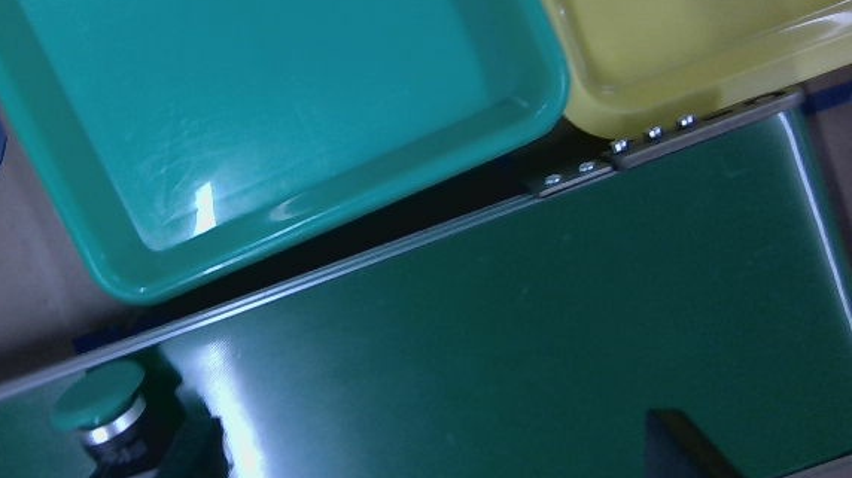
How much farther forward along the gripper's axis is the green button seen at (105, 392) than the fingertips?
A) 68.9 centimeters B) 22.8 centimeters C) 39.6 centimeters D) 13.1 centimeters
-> D) 13.1 centimeters
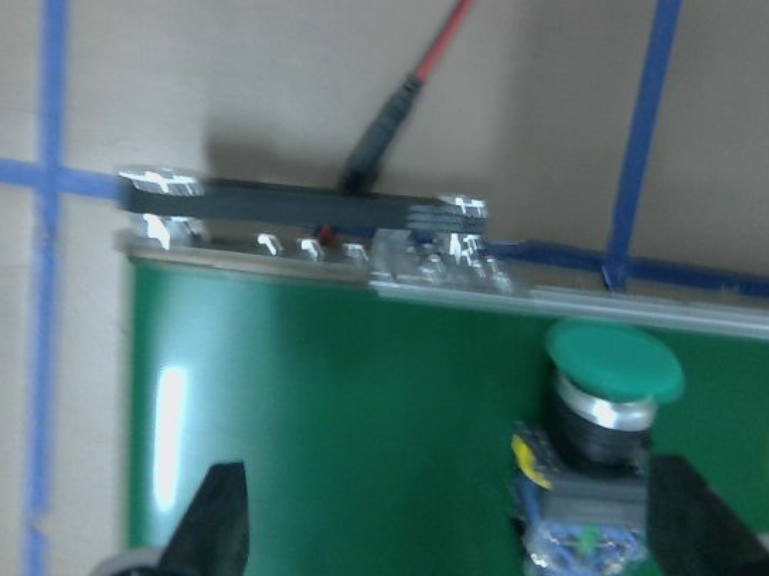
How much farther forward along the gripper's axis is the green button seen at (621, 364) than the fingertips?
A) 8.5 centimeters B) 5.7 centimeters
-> B) 5.7 centimeters
